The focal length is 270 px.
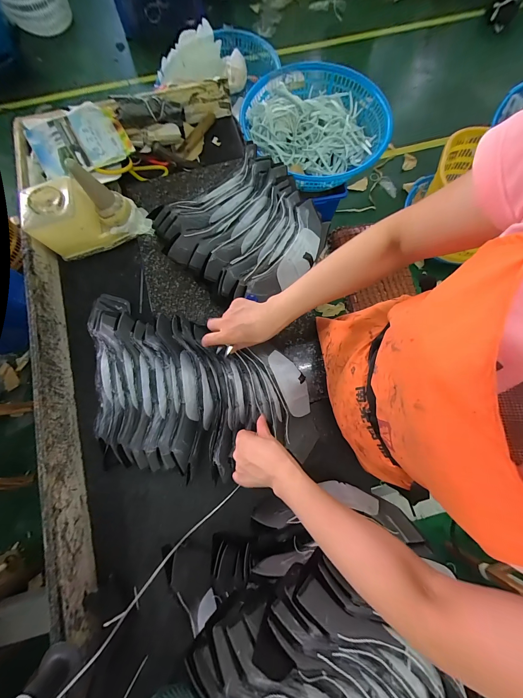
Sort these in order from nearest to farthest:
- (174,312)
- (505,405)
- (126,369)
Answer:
(505,405) → (126,369) → (174,312)

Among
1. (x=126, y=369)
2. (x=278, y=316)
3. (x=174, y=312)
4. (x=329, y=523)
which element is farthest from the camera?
(x=174, y=312)

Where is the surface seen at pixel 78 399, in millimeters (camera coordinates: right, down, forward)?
(-392, 108, 585)

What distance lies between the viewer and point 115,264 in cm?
64.4

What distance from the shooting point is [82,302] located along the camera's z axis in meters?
0.614

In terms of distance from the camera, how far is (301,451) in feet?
1.744

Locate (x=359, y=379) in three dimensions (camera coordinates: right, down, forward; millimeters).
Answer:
(142, 44, 393)

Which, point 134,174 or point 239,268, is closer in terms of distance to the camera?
point 239,268

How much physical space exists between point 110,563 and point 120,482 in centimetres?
13.7

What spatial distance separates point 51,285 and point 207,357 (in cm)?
39.9

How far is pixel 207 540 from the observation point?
498 mm

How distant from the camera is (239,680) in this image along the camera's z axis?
30.6 cm

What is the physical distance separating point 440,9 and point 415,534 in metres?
2.536

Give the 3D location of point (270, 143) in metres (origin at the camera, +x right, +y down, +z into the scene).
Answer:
(0.032, -0.726, 0.967)

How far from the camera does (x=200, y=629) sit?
0.434 m

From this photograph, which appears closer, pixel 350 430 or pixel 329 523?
pixel 329 523

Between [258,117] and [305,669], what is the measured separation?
1378 millimetres

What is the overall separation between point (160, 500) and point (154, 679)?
27.7 cm

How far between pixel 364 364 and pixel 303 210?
37.5cm

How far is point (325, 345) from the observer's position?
519 millimetres

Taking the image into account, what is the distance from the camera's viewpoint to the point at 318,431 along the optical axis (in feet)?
1.818

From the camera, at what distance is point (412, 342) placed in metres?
0.231

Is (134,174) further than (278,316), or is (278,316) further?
(134,174)
